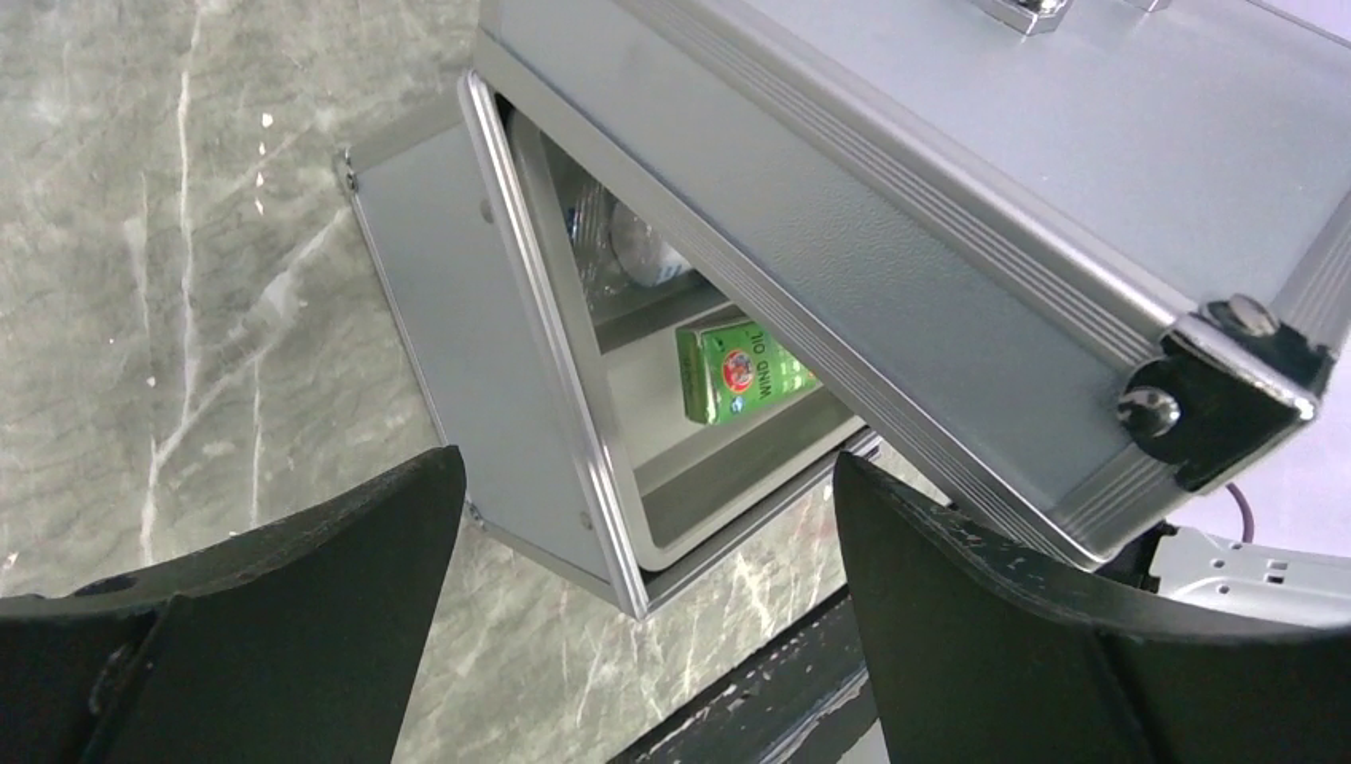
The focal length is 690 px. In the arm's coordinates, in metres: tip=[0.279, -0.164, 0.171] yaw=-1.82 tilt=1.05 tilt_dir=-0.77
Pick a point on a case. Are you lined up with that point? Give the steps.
Case: at (1020, 218)
Where the gripper would land if it went straight down: (391, 417)
Gap right in the image ≈ 0.010 m
Gap up in the image ≈ 0.044 m
Image right, in the arm's axes = (cos(yaw), sin(yaw)) = (cos(-1.82), sin(-1.82)) = (-0.247, -0.969)
Image up, in the arm's axes = (-sin(yaw), cos(yaw)) = (0.969, -0.247)
Move = gap right × image right + gap up × image up = 0.010 × (-0.247, -0.969) + 0.044 × (0.969, -0.247) = (0.040, -0.021) m
Goal = tip + move = (0.279, -0.164) + (0.040, -0.021) = (0.319, -0.185) m
Length of the move = √(0.040² + (-0.021)²) = 0.045 m
Lined up (within 0.02 m)? 0.045 ≥ 0.02, so no
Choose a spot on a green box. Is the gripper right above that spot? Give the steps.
Green box: at (738, 370)
Where the gripper would land if it went straight down: (391, 417)
Gap right in the image ≈ 0.090 m
Gap up in the image ≈ 0.021 m
Image right, in the arm's axes = (cos(yaw), sin(yaw)) = (cos(-1.82), sin(-1.82)) = (-0.247, -0.969)
Image up, in the arm's axes = (-sin(yaw), cos(yaw)) = (0.969, -0.247)
Move = gap right × image right + gap up × image up = 0.090 × (-0.247, -0.969) + 0.021 × (0.969, -0.247) = (-0.002, -0.092) m
Goal = tip + move = (0.279, -0.164) + (-0.002, -0.092) = (0.277, -0.256) m
Length of the move = √((-0.002)² + (-0.092)²) = 0.092 m
Lined up (within 0.02 m)? 0.092 ≥ 0.02, so no
